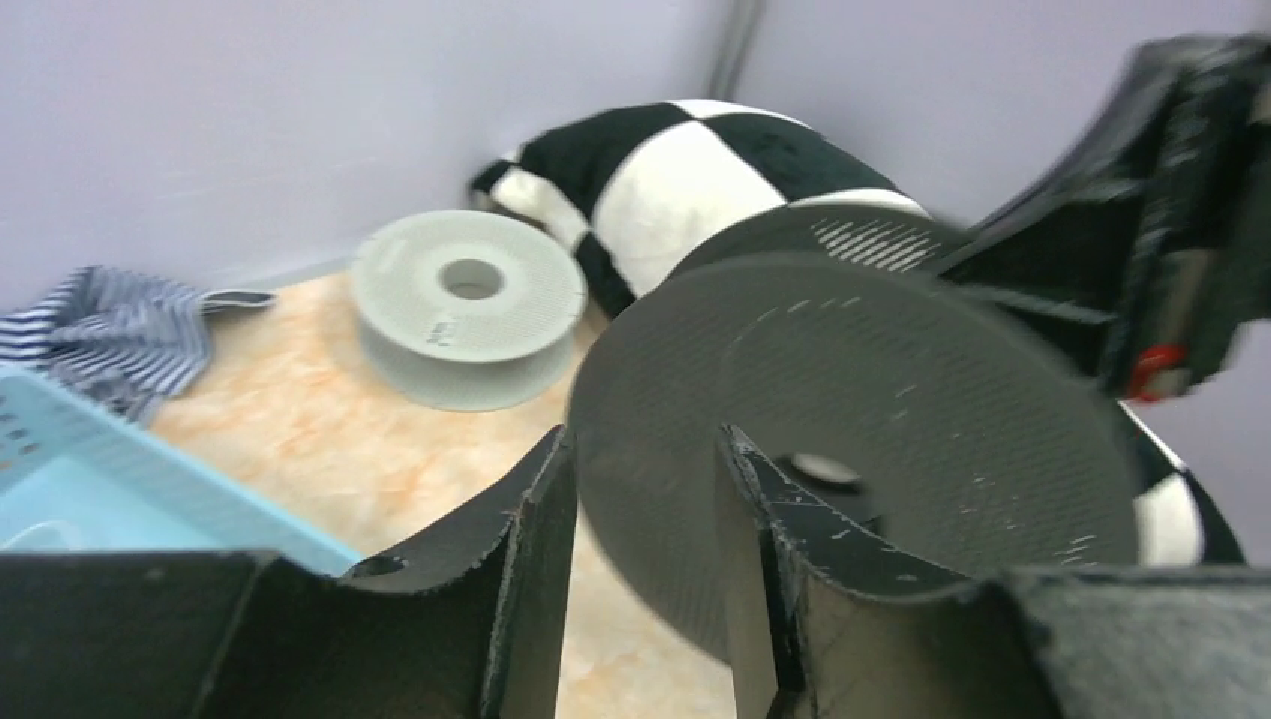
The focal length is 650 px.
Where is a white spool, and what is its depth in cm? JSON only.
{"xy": [469, 288], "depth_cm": 58.9}
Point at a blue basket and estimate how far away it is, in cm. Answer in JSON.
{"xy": [104, 493], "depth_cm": 43.0}
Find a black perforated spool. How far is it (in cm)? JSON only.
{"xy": [835, 355], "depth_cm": 19.4}
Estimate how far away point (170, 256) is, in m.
0.56
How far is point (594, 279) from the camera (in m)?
0.62
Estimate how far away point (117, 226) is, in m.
0.51
